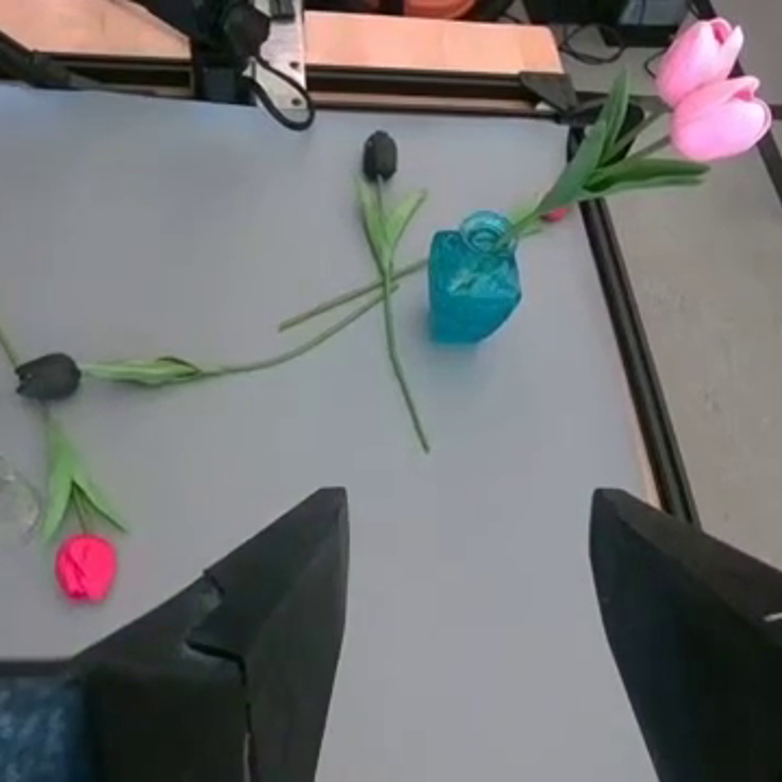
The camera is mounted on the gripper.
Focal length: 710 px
In a mirrored, selfie-style preview of this shot, which way from the red tulip at (x=85, y=561) is the blue vase: right or left? Answer: Left
Turn the picture a full 360 degrees. Is the black tulip at (x=51, y=376) now to the left or right of the blue vase? Answer: Left
Taking min over x of the image's centre point and the red tulip at (x=85, y=561), which would be picked, the object or the centre? Answer: The object
If only the right half of the picture were blacked out, would the black tulip at (x=51, y=376) be mostly blacked out too? Answer: No
